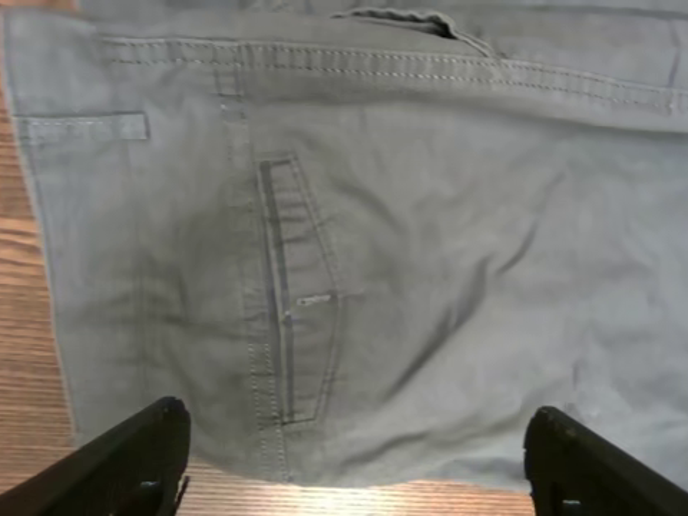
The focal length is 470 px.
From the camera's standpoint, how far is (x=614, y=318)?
0.852ft

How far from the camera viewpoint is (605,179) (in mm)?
247

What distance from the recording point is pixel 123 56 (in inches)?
8.70

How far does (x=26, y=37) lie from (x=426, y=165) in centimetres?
19.8

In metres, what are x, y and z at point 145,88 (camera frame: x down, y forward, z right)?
(-0.081, 0.226, -0.095)

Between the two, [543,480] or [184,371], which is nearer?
[543,480]

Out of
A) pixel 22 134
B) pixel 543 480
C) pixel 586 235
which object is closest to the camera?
pixel 543 480

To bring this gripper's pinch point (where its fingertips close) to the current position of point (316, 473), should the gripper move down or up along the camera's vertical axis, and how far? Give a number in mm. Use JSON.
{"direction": "down", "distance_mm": 87}

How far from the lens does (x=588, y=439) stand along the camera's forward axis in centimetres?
7.5

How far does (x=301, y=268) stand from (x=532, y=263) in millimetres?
126

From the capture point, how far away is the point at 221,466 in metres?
0.26

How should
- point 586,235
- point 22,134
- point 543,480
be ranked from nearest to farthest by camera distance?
point 543,480, point 22,134, point 586,235

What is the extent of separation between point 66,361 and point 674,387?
342mm

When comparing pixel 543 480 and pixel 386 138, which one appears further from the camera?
pixel 386 138

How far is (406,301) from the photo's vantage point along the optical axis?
25.1cm

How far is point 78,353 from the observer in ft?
0.80

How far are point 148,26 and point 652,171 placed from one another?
0.887 ft

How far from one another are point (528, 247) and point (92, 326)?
232 millimetres

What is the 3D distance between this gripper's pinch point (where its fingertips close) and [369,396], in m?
0.17

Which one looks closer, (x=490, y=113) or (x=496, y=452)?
(x=490, y=113)

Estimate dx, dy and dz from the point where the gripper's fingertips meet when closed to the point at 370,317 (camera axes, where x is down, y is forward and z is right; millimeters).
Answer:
(-2, 155, 12)

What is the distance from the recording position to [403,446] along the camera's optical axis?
260mm

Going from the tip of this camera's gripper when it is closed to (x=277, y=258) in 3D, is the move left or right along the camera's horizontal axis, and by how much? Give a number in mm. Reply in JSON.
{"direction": "left", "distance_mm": 37}

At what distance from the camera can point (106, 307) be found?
0.785 ft

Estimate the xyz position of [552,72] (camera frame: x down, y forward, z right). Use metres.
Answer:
(-0.095, 0.232, 0.107)

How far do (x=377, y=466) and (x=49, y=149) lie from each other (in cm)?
23.5

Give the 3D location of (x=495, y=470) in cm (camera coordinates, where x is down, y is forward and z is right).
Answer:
(12.4, 26.6, 8.8)
